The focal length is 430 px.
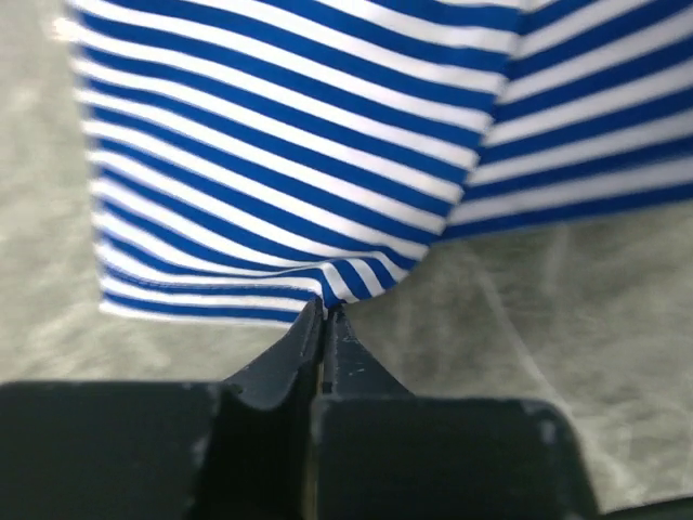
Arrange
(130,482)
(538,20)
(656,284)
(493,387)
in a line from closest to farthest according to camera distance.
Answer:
(130,482) → (538,20) → (656,284) → (493,387)

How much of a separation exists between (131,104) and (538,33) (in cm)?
12.1

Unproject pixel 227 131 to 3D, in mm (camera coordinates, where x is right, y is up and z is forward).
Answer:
(-36, 40, 129)

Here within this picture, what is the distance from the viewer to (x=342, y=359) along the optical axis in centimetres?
9.3

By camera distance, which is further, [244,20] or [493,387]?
[493,387]

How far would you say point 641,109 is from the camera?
113 millimetres

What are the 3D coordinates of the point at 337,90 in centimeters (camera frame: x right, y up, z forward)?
(-0.2, 4.9, 12.0)

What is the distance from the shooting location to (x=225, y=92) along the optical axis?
0.411 feet

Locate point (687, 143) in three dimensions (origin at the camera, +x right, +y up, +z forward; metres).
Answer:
(0.094, 0.033, 0.115)

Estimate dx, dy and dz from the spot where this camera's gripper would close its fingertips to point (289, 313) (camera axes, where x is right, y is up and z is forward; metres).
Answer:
(-0.014, -0.001, 0.003)

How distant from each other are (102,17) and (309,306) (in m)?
0.107

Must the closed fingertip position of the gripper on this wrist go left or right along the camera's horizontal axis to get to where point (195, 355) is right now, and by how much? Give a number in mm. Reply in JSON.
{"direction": "left", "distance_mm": 55}

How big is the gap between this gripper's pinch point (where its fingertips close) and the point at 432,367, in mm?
46

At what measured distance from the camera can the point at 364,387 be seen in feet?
0.256

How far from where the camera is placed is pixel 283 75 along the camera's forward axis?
12.1cm

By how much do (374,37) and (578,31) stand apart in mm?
53

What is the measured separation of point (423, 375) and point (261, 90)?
11.5 centimetres

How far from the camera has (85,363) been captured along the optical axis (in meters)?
0.183

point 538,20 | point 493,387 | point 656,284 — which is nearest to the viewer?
point 538,20

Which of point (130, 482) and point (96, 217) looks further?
point (96, 217)

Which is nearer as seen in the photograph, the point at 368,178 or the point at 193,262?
the point at 368,178

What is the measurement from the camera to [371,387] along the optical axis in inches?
3.07

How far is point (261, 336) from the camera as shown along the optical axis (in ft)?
0.543

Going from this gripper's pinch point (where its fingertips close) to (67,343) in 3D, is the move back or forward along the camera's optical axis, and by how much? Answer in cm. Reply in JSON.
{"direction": "forward", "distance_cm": 3.1}

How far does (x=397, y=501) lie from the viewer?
2.9 centimetres

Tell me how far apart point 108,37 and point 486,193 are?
123 millimetres

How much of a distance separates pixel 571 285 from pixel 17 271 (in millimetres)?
211
